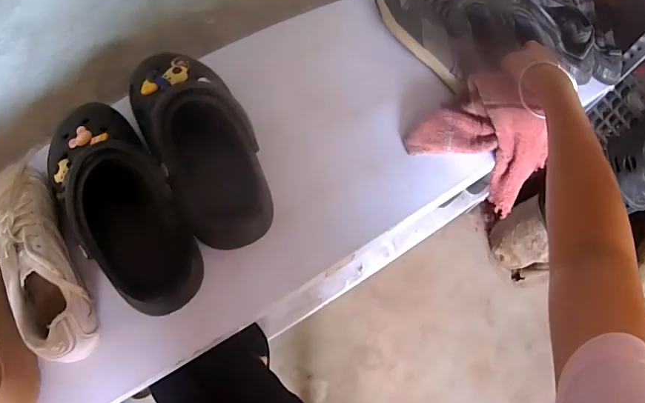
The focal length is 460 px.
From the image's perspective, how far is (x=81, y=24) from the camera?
1.610ft

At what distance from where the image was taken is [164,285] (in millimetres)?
376

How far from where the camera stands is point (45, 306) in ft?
1.271

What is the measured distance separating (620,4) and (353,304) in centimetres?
109.3

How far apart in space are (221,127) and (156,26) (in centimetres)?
27.2

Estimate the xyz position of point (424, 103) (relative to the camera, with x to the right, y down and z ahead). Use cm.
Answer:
(12.8, -12.4, 55.2)

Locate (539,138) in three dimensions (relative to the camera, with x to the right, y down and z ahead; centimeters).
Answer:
(25.2, -8.3, 48.8)

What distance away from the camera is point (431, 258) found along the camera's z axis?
1.257 meters

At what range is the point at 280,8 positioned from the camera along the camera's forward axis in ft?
2.252

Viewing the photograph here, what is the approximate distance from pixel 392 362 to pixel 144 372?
84.0cm

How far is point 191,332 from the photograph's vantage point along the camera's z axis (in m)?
0.419

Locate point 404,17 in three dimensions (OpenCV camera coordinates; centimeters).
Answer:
(11.1, -24.1, 55.6)

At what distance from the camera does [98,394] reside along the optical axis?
1.254ft

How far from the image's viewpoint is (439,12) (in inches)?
20.67

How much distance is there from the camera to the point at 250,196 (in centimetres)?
42.7
